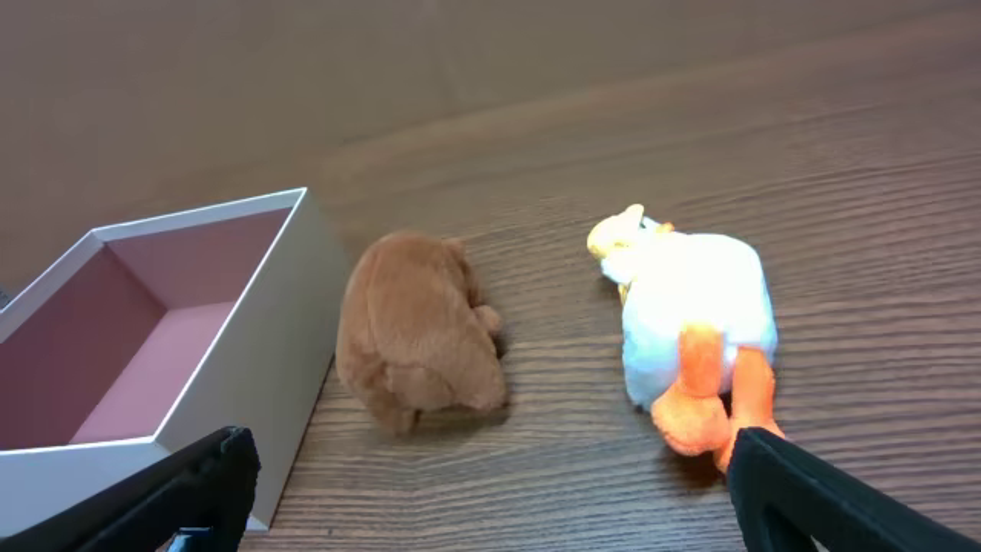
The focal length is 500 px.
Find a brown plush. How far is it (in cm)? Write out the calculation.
Pixel: (420, 331)
Opposite edges: (388, 235), (437, 409)
Size in the image = sqrt((437 - 388)**2 + (409 - 235)**2) = 181 px
Physical size ~ 9.7 cm
Distance = focal length * physical size / size in the image = 500 * 9.7 / 181 = 26.8 cm
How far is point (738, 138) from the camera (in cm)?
42.6
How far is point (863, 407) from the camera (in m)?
0.234
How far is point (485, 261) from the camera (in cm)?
38.6
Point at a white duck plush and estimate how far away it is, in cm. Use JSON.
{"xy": [693, 321], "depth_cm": 21.3}
